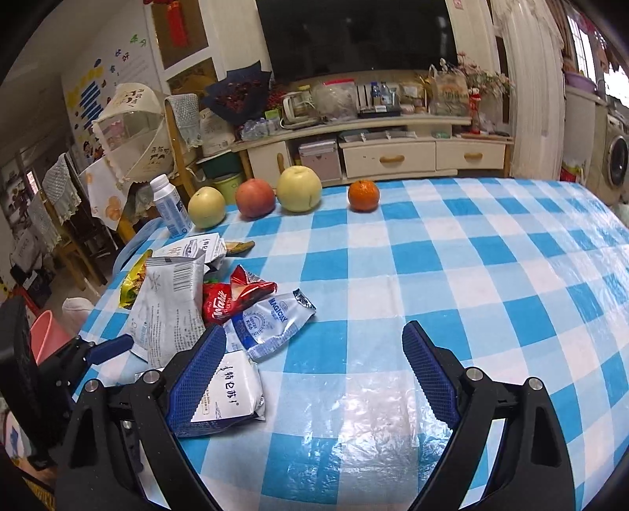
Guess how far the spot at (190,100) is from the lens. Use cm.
117.1
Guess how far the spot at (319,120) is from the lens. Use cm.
123.7
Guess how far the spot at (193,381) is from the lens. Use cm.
7.5
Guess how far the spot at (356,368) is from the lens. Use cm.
19.1
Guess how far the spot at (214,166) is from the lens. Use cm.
145.1
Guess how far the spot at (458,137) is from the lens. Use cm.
113.9
